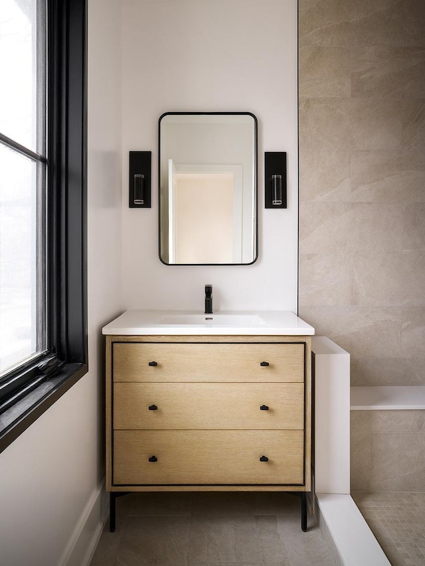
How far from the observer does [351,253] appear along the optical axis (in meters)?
2.23

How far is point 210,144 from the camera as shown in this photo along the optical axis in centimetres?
219

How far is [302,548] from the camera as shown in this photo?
1.63 meters

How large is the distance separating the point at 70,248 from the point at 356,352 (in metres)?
1.64

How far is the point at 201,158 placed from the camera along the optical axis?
7.14 ft

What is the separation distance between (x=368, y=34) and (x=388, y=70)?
224 mm

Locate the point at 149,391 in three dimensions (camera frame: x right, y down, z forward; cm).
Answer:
(-27, 46, 170)

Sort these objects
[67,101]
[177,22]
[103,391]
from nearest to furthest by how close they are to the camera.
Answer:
[67,101], [103,391], [177,22]

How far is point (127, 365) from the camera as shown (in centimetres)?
169

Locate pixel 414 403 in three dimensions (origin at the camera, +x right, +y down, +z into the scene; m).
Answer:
(1.01, 0.60, 2.00)

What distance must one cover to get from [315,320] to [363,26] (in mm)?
1652

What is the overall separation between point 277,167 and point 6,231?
1.51 m

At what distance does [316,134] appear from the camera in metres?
2.21

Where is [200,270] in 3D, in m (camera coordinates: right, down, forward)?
(-0.07, -0.07, 2.23)

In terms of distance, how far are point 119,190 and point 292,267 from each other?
3.43ft

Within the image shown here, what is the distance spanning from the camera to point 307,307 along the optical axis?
2.25m

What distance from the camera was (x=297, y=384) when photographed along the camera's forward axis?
1.69 metres

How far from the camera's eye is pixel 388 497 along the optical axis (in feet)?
6.31

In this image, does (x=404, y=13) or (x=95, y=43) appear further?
(x=404, y=13)

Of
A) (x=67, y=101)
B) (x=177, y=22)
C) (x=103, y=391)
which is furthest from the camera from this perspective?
(x=177, y=22)

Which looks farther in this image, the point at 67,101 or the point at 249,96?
the point at 249,96

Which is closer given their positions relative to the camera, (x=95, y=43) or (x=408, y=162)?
(x=95, y=43)

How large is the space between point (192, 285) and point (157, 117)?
959 mm
